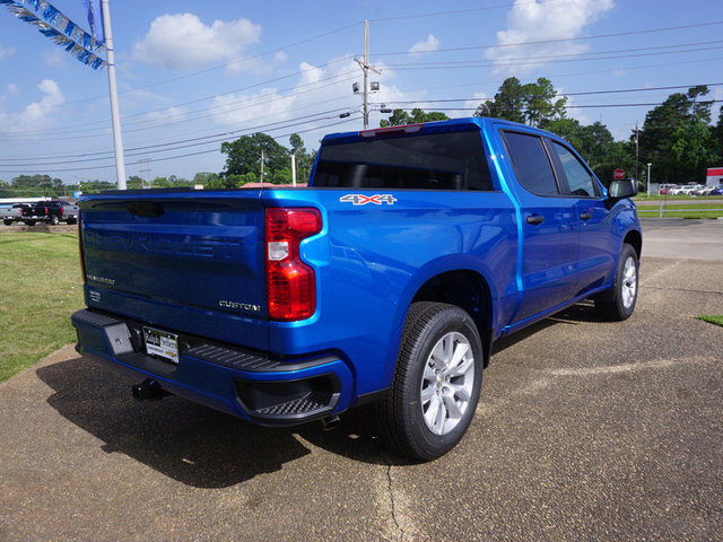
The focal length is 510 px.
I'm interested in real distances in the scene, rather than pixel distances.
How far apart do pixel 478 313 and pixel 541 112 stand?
257 feet

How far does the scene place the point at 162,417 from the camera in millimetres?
3422

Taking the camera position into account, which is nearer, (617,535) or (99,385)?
(617,535)

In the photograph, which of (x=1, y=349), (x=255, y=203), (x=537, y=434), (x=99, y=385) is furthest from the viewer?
(x=1, y=349)

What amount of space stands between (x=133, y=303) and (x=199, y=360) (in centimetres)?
78

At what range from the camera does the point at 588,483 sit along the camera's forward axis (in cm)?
252

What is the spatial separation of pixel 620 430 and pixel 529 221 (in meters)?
1.42

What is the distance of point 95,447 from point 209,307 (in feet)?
4.67

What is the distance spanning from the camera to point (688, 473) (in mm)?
2580

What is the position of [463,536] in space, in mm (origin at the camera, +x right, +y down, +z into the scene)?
(432, 1125, 2146)

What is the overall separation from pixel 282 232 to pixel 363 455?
58.6 inches

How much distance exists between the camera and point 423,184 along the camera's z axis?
3744 mm

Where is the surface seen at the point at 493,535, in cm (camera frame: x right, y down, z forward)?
(56, 112, 215)

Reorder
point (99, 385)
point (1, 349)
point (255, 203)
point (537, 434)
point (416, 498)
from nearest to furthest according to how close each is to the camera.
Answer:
point (255, 203) < point (416, 498) < point (537, 434) < point (99, 385) < point (1, 349)

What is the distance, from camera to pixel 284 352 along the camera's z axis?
2.05 meters

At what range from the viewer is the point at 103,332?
9.14 feet

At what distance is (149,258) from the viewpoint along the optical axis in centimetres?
256

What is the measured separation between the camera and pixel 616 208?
5086 mm

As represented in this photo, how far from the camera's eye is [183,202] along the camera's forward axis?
235 cm

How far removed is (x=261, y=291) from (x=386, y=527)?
3.86 feet

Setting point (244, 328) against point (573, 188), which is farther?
point (573, 188)

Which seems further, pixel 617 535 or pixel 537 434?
pixel 537 434

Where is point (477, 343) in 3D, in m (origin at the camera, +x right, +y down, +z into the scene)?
(0.68, 0.43, 3.00)
